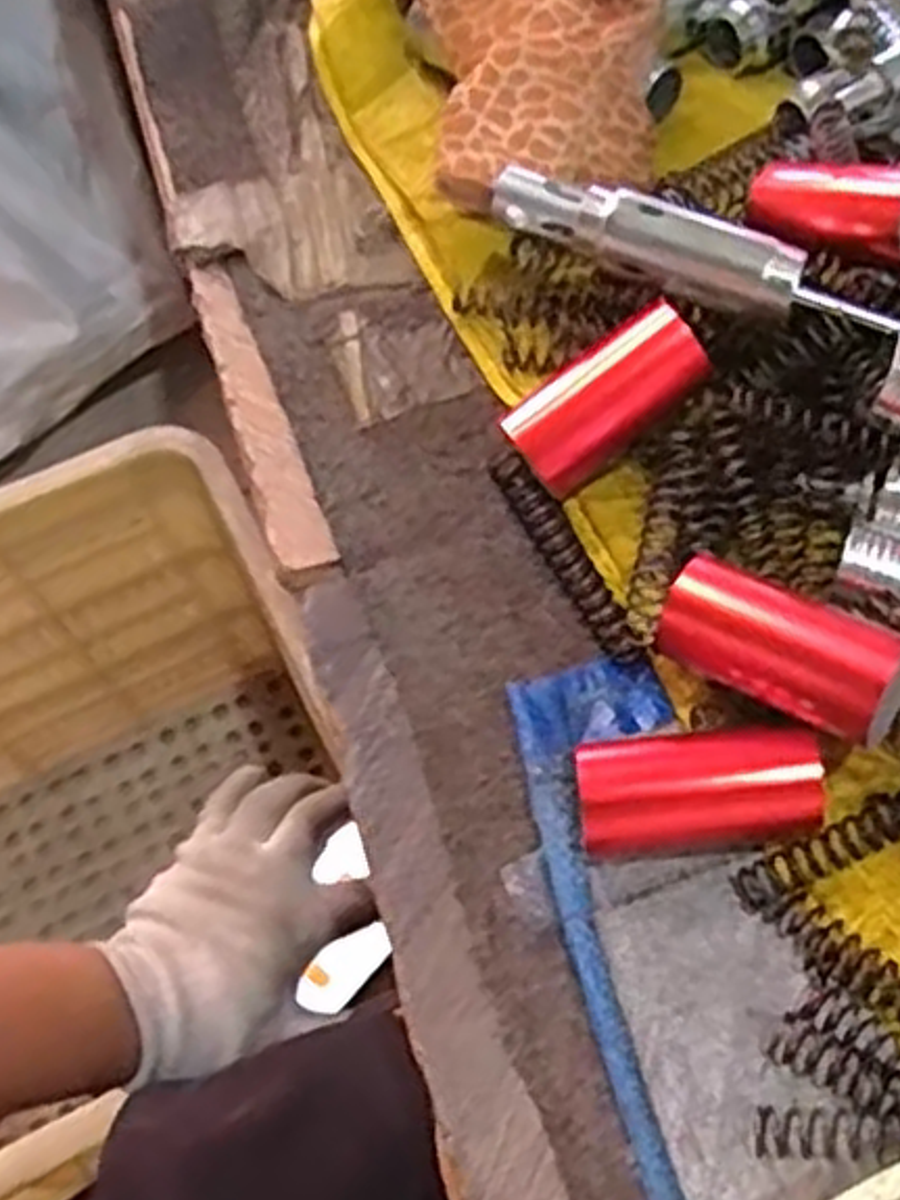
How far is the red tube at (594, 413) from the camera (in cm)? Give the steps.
Edges: (525, 464), (693, 330)
Actual size ≈ 6.5 cm
Size in the image = √((693 − 525)² + (464 − 330)²) = 215 px
Focal length ≈ 1230 px
Distance from the camera = focal length × actual size ÷ size in the image = 1230 × 6.5 ÷ 215 = 37.2 cm
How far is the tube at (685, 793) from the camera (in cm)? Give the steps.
Edges: (578, 801), (825, 783)
Actual size ≈ 6.4 cm
Size in the image = √((825 − 578)² + (801 − 783)²) = 248 px
Distance from the camera = focal length × actual size ÷ size in the image = 1230 × 6.4 ÷ 248 = 31.7 cm
